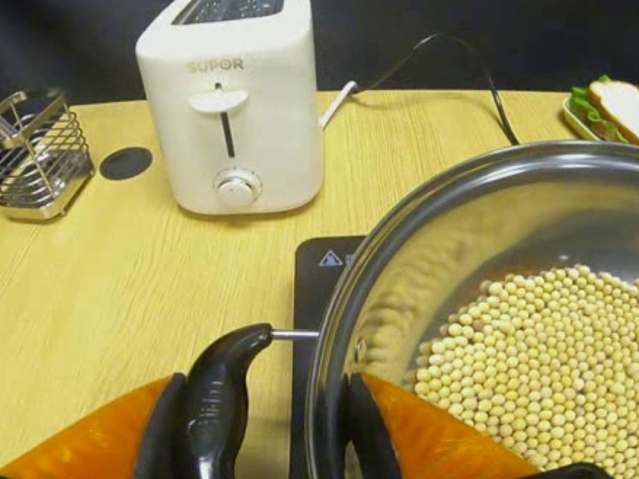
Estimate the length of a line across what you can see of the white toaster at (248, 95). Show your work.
Physical size ≈ 11.2 cm
Edges: (149, 105), (315, 90)
Size in the image = √((315 - 149)² + (105 - 90)²) = 167 px
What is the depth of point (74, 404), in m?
0.23
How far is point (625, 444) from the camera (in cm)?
13.3
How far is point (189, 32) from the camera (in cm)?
28.1
